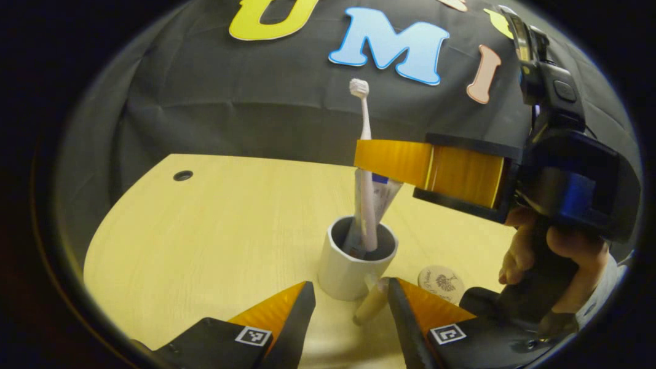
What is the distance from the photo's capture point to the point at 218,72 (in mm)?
453

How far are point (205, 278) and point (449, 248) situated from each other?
461 mm

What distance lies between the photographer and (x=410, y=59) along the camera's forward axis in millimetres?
475

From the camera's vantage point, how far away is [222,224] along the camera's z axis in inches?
12.15

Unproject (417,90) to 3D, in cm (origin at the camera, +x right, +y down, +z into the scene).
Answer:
(28.7, -36.6, 54.4)

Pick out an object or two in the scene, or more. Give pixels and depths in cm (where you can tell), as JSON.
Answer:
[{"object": "white ceramic cup", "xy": [351, 264], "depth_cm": 18.1}, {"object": "round printed coaster", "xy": [441, 283], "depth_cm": 25.6}, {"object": "pale wooden tabletop", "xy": [203, 240], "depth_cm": 26.7}, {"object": "white toothpaste tube", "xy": [386, 194]}]

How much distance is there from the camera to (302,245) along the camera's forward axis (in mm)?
308

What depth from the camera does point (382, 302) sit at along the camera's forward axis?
0.489ft

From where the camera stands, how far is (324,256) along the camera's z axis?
0.212 m

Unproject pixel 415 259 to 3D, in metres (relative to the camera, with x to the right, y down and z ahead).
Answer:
(0.160, 0.156, 0.311)

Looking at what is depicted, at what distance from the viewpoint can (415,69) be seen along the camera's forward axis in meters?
0.492

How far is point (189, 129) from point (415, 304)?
77.8 centimetres

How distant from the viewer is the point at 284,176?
0.505 meters

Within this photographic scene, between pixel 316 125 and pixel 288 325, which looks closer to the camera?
pixel 288 325

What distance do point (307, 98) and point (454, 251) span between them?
607mm

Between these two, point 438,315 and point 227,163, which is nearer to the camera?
point 438,315

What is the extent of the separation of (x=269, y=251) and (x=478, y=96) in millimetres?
874
